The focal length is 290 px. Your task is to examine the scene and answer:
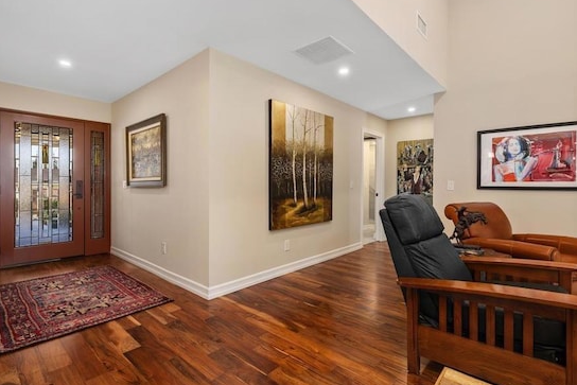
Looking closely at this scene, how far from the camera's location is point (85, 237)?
4.38 meters

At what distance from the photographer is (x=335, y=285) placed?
3182mm

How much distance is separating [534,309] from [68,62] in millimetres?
4327

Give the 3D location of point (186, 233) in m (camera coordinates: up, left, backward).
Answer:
(-0.44, 1.08, -3.06)

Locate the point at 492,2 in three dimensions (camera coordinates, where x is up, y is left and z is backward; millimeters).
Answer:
(2330, -2505, -3621)

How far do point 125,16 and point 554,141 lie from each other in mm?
4388

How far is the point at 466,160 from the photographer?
12.5ft

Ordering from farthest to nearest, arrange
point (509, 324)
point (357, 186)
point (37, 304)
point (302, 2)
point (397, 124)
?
1. point (397, 124)
2. point (357, 186)
3. point (37, 304)
4. point (302, 2)
5. point (509, 324)

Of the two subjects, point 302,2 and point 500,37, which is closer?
point 302,2

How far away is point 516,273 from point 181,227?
9.54 ft

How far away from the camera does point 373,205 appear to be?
289 inches

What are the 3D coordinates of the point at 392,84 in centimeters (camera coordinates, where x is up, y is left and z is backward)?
(138, -133, -374)

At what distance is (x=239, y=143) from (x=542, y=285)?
2614 mm

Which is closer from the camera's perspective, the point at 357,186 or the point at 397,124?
the point at 357,186

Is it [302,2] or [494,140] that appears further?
[494,140]

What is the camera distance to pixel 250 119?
3.16 metres

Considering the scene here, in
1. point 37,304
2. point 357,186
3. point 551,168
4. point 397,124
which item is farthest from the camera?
point 397,124

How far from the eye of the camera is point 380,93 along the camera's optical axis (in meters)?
4.13

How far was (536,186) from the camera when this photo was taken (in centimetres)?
335

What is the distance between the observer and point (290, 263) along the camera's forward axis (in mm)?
3651

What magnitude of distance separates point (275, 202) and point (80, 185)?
10.2ft

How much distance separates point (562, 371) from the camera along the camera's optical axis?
1.27m

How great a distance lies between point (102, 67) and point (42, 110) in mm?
1510
